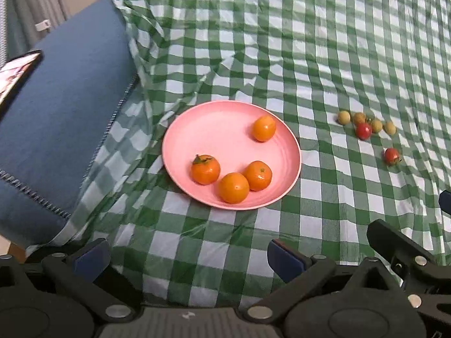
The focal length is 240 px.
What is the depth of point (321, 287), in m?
0.07
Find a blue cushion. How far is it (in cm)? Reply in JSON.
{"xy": [60, 102], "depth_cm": 25.1}
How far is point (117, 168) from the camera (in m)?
0.31
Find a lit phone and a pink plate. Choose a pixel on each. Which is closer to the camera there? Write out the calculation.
Lit phone: pixel (0, 90), depth ≈ 21.1 cm
Pink plate: pixel (216, 128), depth ≈ 37.6 cm
Comparison: 21.1 < 37.6
Closer: lit phone
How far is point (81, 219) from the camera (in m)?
0.26
